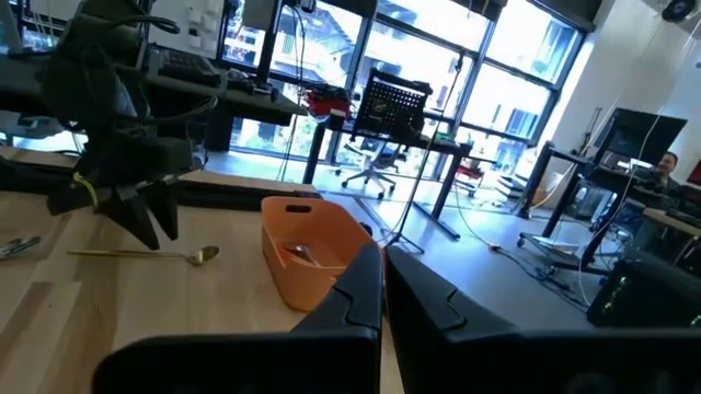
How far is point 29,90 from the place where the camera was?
0.80 m

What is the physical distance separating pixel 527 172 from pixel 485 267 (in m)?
2.70

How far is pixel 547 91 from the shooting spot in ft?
15.80

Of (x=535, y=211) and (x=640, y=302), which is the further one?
(x=535, y=211)

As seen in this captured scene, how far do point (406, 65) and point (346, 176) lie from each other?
1474mm

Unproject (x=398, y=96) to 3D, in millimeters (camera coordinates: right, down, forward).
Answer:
(275, -678, 2401)

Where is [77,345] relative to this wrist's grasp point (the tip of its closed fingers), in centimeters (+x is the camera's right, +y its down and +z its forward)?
(-27.4, 12.1, 22.1)

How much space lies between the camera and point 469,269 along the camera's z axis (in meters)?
2.70

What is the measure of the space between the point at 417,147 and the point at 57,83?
2.47 m

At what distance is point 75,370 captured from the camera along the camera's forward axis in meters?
0.31

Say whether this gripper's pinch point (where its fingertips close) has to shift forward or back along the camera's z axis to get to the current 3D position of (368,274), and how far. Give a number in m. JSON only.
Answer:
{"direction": "back", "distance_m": 0.028}

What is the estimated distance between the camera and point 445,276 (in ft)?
8.21

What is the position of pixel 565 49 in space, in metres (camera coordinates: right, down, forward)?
(2.773, -1.964, 4.691)

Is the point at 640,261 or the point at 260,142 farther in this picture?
the point at 260,142

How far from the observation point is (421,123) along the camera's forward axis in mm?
2568

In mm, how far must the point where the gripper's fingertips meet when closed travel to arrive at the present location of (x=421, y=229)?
3147

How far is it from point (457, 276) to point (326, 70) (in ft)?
8.00

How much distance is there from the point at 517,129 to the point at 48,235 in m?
5.26

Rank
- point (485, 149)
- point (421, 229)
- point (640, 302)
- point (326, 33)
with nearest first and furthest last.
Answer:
point (640, 302) < point (421, 229) < point (326, 33) < point (485, 149)

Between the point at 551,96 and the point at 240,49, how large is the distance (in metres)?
4.09

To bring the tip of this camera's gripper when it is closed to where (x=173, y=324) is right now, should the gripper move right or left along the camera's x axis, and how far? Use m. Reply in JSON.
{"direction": "left", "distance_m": 0.211}

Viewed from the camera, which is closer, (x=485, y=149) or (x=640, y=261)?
(x=640, y=261)

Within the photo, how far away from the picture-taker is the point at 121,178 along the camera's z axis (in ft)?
1.28

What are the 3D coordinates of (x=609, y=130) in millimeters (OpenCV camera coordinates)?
(2021, -533, 2824)

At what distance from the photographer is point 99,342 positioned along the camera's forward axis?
0.34 meters

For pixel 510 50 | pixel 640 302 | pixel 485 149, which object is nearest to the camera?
pixel 640 302

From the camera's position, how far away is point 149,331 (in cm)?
36.9
